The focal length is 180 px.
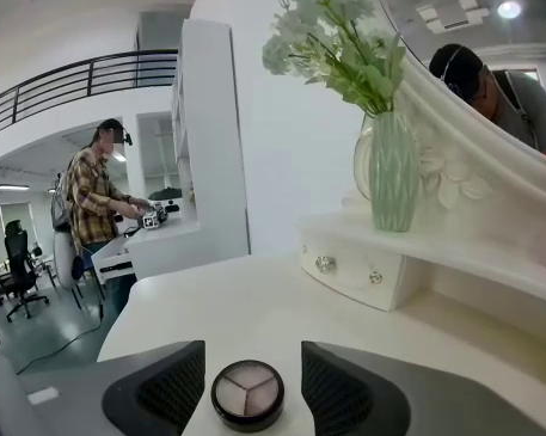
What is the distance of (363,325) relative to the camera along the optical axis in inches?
6.46

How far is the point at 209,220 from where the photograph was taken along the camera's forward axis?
0.850 meters

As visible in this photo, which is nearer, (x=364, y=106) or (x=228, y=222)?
(x=364, y=106)

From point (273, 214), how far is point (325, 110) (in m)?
0.404

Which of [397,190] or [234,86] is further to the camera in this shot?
[234,86]

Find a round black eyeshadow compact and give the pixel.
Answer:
(247,395)

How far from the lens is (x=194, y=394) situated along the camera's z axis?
0.066 metres

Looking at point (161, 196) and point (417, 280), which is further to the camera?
point (161, 196)

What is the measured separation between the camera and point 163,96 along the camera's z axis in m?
2.354

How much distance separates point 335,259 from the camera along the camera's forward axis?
23.0 cm

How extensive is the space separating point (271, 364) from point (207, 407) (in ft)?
0.212

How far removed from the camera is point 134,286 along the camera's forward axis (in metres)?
0.267

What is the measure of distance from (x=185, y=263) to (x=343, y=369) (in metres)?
0.881

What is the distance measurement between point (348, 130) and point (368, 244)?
0.271 meters

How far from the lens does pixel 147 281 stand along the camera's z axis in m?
0.286

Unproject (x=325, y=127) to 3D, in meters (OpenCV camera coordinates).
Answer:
(0.122, -0.210, 0.402)

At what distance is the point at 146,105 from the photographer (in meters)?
2.234

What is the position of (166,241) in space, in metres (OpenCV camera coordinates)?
(-0.491, 0.099, 0.744)
